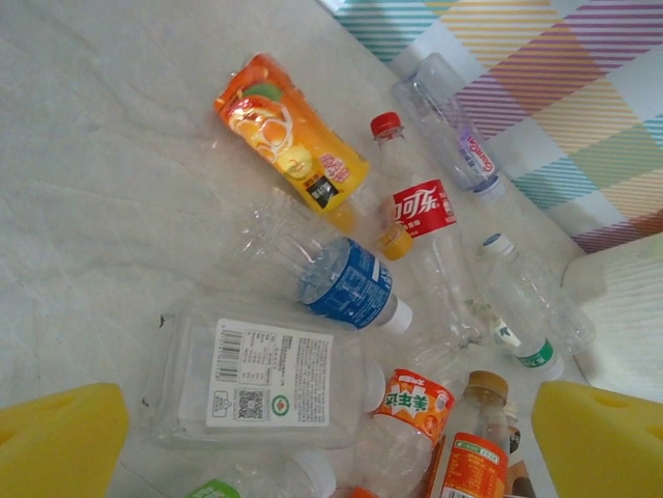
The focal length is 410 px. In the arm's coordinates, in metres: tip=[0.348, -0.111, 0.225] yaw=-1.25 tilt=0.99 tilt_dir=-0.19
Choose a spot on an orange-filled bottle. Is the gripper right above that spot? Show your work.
Orange-filled bottle: at (290, 140)
Going straight down, the gripper lands at: (125, 406)
Error right in the picture ≈ 0.076 m
Error up in the picture ≈ 0.190 m
Picture right, in the arm's axes = (cos(yaw), sin(yaw)) = (cos(-1.25), sin(-1.25)) = (0.315, -0.949)
Picture up, in the arm's axes = (-sin(yaw), cos(yaw)) = (0.949, 0.315)
Move = error right * picture right + error up * picture up = 0.076 * (0.315, -0.949) + 0.190 * (0.949, 0.315) = (0.204, -0.012) m
New position = tip + move = (0.348, -0.111) + (0.204, -0.012) = (0.552, -0.123) m
Distance to move = sqrt(0.204^2 + (-0.012)^2) = 0.204 m
Lined up (within 0.02 m)? 0.204 >= 0.02, so no
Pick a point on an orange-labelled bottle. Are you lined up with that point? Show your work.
Orange-labelled bottle: at (414, 407)
Going straight down, the gripper lands at: (125, 406)
Error right in the picture ≈ 0.196 m
Error up in the picture ≈ -0.002 m
Picture right, in the arm's axes = (cos(yaw), sin(yaw)) = (cos(-1.25), sin(-1.25)) = (0.315, -0.949)
Picture up, in the arm's axes = (-sin(yaw), cos(yaw)) = (0.949, 0.315)
Move = error right * picture right + error up * picture up = 0.196 * (0.315, -0.949) + (-0.002) * (0.949, 0.315) = (0.060, -0.187) m
New position = tip + move = (0.348, -0.111) + (0.060, -0.187) = (0.408, -0.298) m
Distance to move = sqrt(0.060^2 + (-0.187)^2) = 0.196 m
Lined up (within 0.02 m)? 0.196 >= 0.02, so no
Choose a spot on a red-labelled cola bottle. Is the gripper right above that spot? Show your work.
Red-labelled cola bottle: at (420, 202)
Going straight down, the gripper lands at: (125, 406)
Error right in the picture ≈ 0.213 m
Error up in the picture ≈ 0.176 m
Picture right, in the arm's axes = (cos(yaw), sin(yaw)) = (cos(-1.25), sin(-1.25)) = (0.315, -0.949)
Picture up, in the arm's axes = (-sin(yaw), cos(yaw)) = (0.949, 0.315)
Move = error right * picture right + error up * picture up = 0.213 * (0.315, -0.949) + 0.176 * (0.949, 0.315) = (0.234, -0.147) m
New position = tip + move = (0.348, -0.111) + (0.234, -0.147) = (0.582, -0.258) m
Distance to move = sqrt(0.234^2 + (-0.147)^2) = 0.276 m
Lined up (within 0.02 m)? 0.276 >= 0.02, so no
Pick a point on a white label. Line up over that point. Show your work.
White label: at (264, 374)
Going straight down, the gripper lands at: (125, 406)
Error right in the picture ≈ 0.066 m
Error up in the picture ≈ 0.018 m
Picture right, in the arm's axes = (cos(yaw), sin(yaw)) = (cos(-1.25), sin(-1.25)) = (0.315, -0.949)
Picture up, in the arm's axes = (-sin(yaw), cos(yaw)) = (0.949, 0.315)
Move = error right * picture right + error up * picture up = 0.066 * (0.315, -0.949) + 0.018 * (0.949, 0.315) = (0.038, -0.057) m
New position = tip + move = (0.348, -0.111) + (0.038, -0.057) = (0.386, -0.168) m
Distance to move = sqrt(0.038^2 + (-0.057)^2) = 0.069 m
Already lined up (within 0.02 m)? 0.069 >= 0.02, so no
